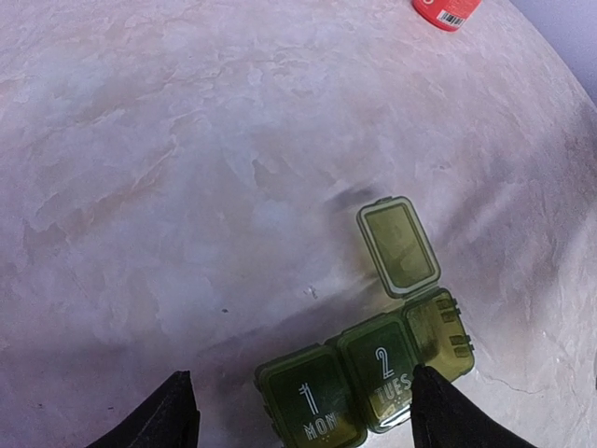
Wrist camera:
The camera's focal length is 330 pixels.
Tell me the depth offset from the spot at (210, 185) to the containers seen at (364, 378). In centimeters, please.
-3.4 cm.
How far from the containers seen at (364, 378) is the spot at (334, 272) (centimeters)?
5.0 cm.
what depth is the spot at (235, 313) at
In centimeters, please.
12.4 cm.
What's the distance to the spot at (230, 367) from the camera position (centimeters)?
11.7 cm.
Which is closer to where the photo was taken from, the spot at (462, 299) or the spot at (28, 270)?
The spot at (28, 270).
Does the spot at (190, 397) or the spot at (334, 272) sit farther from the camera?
The spot at (334, 272).
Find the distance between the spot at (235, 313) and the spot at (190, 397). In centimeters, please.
4.0 cm.
